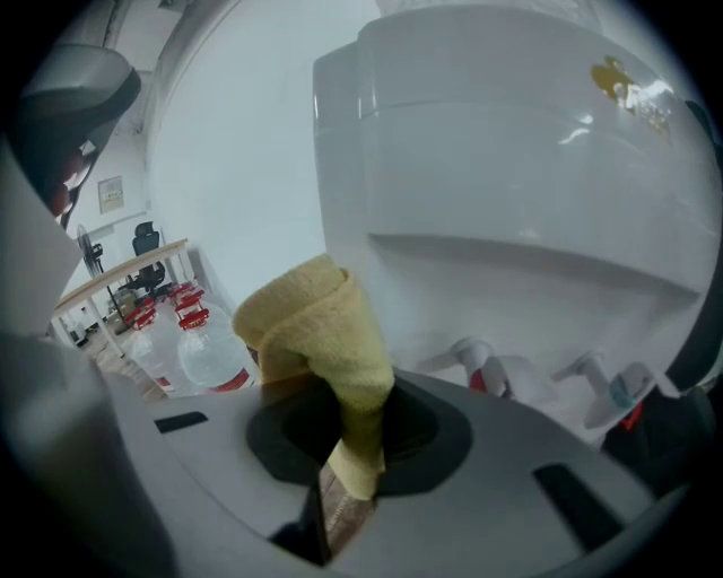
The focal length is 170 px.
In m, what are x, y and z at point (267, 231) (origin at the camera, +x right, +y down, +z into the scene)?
(-0.318, -0.177, 0.511)

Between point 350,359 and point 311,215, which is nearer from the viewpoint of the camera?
point 350,359

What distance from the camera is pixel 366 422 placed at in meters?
0.080

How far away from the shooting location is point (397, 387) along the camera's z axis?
3.02 inches

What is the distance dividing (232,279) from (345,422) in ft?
3.135

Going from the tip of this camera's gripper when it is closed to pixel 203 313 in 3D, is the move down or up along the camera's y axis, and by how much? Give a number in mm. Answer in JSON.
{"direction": "down", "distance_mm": 40}

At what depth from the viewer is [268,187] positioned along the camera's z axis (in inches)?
17.23

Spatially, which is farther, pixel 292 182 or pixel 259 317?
pixel 292 182

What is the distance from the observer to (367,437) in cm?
8.2

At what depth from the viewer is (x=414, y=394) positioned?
0.068 metres

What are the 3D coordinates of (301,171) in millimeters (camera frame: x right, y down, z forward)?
(-157, -288, 372)

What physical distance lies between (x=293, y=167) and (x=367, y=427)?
0.521 metres

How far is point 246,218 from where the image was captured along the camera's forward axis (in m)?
0.532

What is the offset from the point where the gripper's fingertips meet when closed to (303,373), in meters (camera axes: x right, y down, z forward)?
(-0.025, -0.007, -0.025)

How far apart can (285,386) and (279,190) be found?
51.6 cm

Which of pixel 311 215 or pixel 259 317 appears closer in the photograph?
pixel 259 317

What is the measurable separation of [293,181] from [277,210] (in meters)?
0.108

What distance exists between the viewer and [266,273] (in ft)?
1.973

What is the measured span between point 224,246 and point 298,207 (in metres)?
0.558

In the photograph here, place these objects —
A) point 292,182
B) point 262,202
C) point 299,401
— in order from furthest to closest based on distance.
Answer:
point 262,202, point 292,182, point 299,401

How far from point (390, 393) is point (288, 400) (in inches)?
1.96

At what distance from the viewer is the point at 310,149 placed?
33.8cm

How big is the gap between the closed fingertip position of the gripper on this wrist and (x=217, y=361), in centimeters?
65.5

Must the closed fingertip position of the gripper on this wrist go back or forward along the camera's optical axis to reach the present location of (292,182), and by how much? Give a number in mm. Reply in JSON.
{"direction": "forward", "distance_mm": 290}

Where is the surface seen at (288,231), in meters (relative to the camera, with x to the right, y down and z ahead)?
(-0.220, -0.157, 0.470)

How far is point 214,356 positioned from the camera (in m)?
0.457

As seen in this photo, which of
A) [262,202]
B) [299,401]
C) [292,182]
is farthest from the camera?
[262,202]
